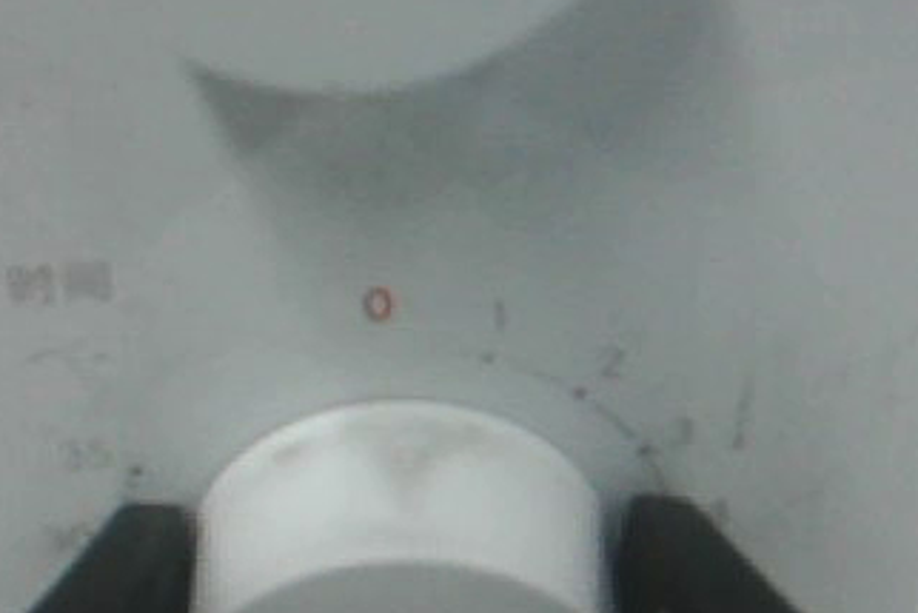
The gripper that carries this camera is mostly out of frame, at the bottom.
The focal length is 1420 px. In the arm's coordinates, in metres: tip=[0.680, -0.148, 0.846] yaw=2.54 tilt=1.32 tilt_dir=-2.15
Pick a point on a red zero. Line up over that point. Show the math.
Red zero: at (377, 303)
Going straight down, the gripper lands at: (394, 598)
Gap right in the image: about 0.000 m
Gap up in the image: about 0.007 m
Image right, in the arm's axes = (cos(yaw), sin(yaw)) = (cos(2.54), sin(2.54)) = (-0.824, 0.566)
Image up, in the arm's axes = (-sin(yaw), cos(yaw)) = (-0.566, -0.824)
Move = gap right * image right + gap up * image up = 0.000 * (-0.824, 0.566) + 0.007 * (-0.566, -0.824) = (-0.004, -0.006) m
Goal = tip + move = (0.680, -0.148) + (-0.004, -0.006) = (0.676, -0.154) m
Length of the move = sqrt((-0.004)^2 + (-0.006)^2) = 0.007 m
Lined up before the move (within 0.02 m)? 0.007 < 0.02, so yes
